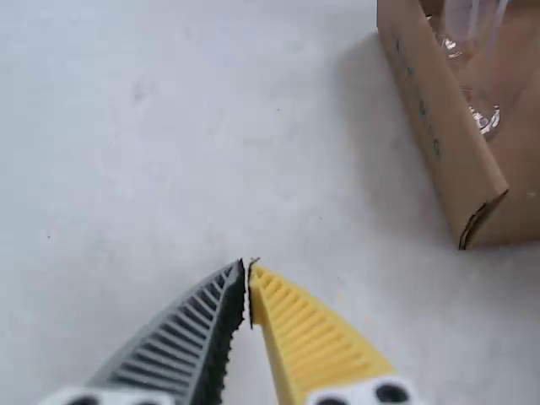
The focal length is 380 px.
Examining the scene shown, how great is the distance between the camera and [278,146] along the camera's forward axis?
0.211 meters

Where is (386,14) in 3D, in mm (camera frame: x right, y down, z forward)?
(65, -106, 215)

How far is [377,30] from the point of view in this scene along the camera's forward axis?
0.237 m

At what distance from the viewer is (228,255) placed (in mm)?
188

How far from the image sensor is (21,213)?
235 mm

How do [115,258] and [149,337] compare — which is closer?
[149,337]

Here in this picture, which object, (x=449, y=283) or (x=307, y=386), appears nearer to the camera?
(x=307, y=386)

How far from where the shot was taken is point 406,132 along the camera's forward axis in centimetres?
19.8

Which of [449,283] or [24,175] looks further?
[24,175]

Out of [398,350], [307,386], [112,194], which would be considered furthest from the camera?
[112,194]

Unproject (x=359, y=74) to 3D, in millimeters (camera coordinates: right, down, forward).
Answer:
(51, -75, 222)

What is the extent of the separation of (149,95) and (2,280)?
0.141 meters

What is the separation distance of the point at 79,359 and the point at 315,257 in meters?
0.122

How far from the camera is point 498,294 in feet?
0.507

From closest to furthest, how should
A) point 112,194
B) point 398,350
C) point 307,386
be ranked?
point 307,386 → point 398,350 → point 112,194

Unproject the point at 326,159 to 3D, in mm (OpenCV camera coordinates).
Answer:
(29, -23, 200)

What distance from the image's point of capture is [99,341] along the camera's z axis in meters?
0.183

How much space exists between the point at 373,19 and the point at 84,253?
0.732 feet

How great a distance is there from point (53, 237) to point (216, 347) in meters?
0.168

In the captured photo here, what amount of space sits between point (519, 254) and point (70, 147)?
25.9 centimetres

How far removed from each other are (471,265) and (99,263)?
0.592 feet

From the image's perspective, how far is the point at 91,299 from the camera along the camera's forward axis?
7.66 inches

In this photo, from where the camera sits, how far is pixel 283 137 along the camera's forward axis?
21.3 centimetres
